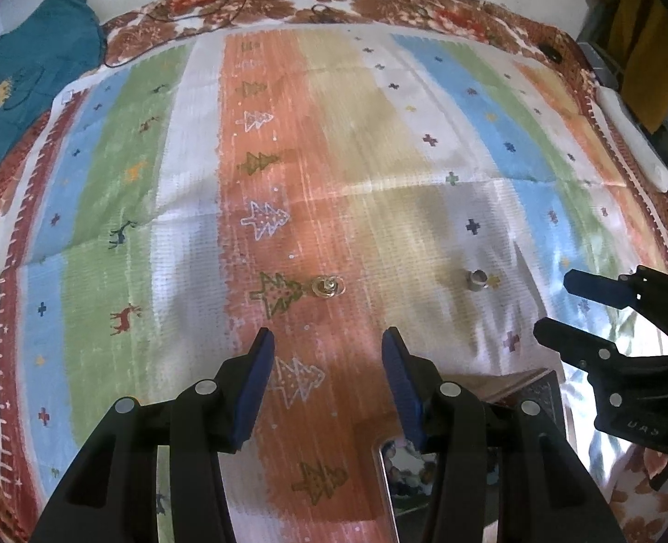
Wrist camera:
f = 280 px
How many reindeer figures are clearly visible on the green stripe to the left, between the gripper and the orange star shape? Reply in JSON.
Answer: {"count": 2}
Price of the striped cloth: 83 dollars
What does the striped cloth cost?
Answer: 83 dollars
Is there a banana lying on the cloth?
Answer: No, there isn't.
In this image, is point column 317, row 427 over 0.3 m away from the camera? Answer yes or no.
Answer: no
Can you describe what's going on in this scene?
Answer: A brightly striped cloth decorated with trees, reindeer and small crosses is spread over a reddish floral fabric, with two small metallic objects resting on it. Black gripper fingers reach in from the bottom, and another dark gripper comes in from the right. A shiny framed object sits near the bottom, partly hidden behind the gripper.
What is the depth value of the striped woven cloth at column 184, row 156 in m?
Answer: It's about 0.251 m away.
